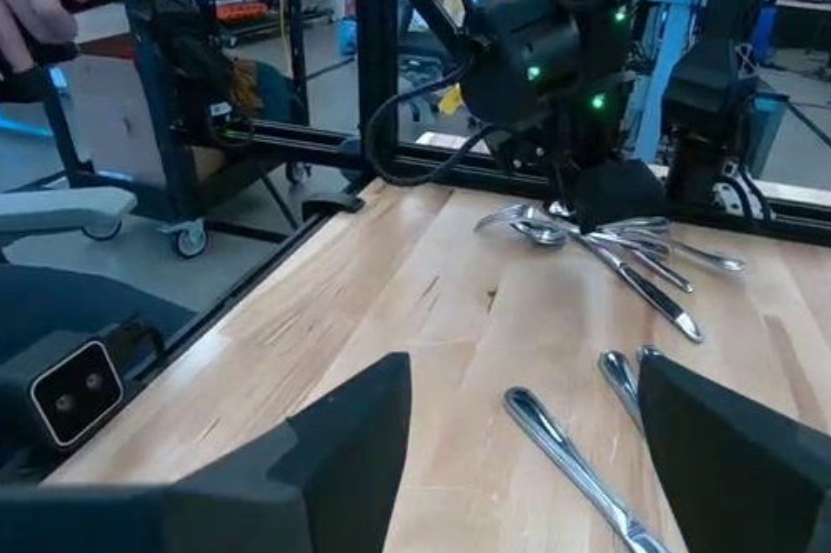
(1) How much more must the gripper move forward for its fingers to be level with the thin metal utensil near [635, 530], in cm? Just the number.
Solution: 11.3
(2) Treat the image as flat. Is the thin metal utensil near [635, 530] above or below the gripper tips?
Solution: below
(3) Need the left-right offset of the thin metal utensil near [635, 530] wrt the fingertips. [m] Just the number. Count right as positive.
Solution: 0.067
